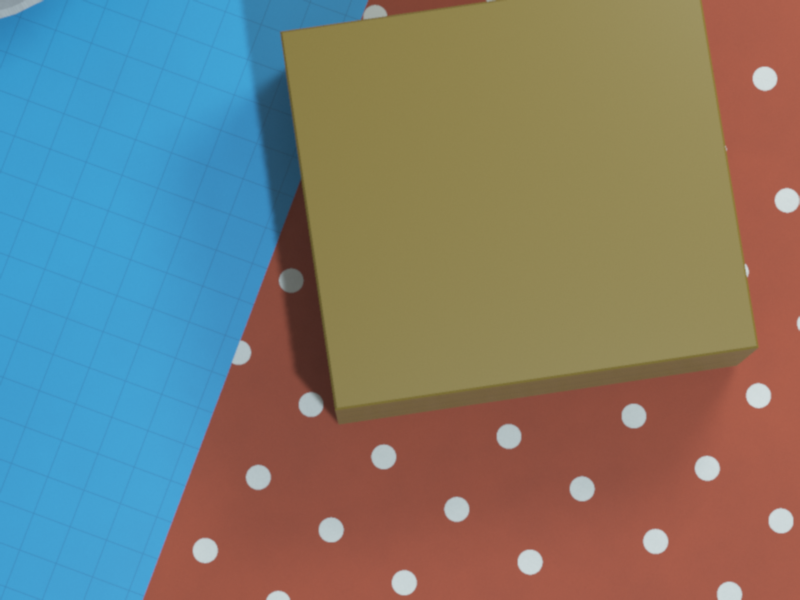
### I'd like the distance from the camera to the box at pixel [516, 201]. I need it in centimetres. Digits only.
104.5

### Check whether the distance from the camera to the surface at [778, 534] is below 200 centimeters. Return a boolean.
true

### Give the 3D distance separating the surface at [116, 319] and the box at pixel [516, 201]. I need it in centimetres. Digits only.
17.1

### What is the distance between the camera and the surface at [558, 323], in centimetres? Digits only.
104.0

### does the camera sit more than 200 centimeters from the surface at [714, 208]
Return a boolean.
false

### What's the straight distance from the surface at [684, 242] over to the surface at [776, 350], in centimetres? Digits only.
8.7

### Could you estimate how far the surface at [776, 350] is from the camera, in centimetres? Digits only.
110.8

